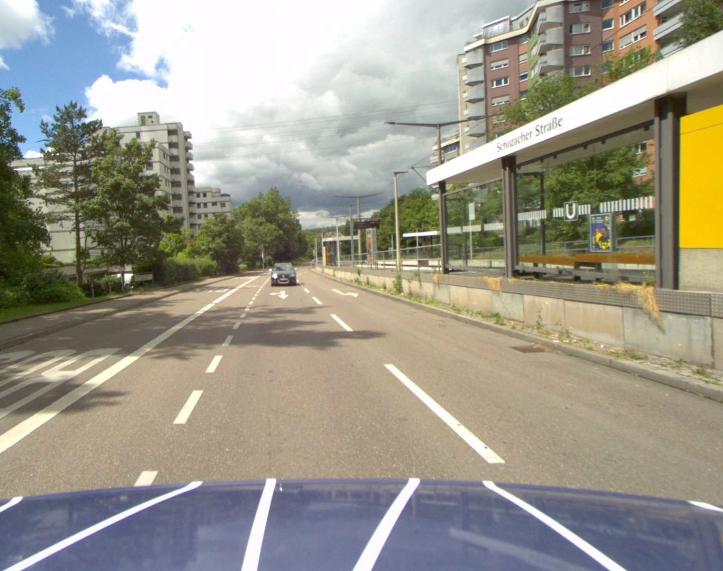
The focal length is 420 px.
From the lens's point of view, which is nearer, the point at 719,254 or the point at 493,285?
the point at 719,254

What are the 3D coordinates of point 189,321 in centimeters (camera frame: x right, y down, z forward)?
(-509, 108, 1165)

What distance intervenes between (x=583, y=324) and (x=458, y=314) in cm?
402

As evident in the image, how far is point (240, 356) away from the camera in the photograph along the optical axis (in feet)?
24.1

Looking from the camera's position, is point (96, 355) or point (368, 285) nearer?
point (96, 355)

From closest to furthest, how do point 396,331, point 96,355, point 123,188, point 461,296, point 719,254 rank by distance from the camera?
point 719,254 → point 96,355 → point 396,331 → point 461,296 → point 123,188

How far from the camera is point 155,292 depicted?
23.1 metres

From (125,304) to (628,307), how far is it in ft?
54.0

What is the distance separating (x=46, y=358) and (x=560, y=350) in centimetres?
897

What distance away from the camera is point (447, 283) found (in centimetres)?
1273

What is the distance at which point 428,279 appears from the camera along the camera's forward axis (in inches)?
565

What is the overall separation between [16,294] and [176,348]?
14.5 m

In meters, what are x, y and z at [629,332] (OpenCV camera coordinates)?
(3.52, 0.63, 6.81)

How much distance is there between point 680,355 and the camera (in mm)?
6095

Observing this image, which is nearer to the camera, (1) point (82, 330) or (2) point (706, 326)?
(2) point (706, 326)

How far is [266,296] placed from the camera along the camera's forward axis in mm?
19770

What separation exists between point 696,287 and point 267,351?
6011 millimetres

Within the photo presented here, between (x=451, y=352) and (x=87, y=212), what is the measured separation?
2315 cm

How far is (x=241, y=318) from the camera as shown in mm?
12194

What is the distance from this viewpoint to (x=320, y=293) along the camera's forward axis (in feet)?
68.6

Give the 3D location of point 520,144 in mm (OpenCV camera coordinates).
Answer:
(2841, -2686, 8741)

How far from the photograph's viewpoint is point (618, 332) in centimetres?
701

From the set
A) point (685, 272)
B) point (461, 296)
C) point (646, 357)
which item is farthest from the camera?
point (461, 296)
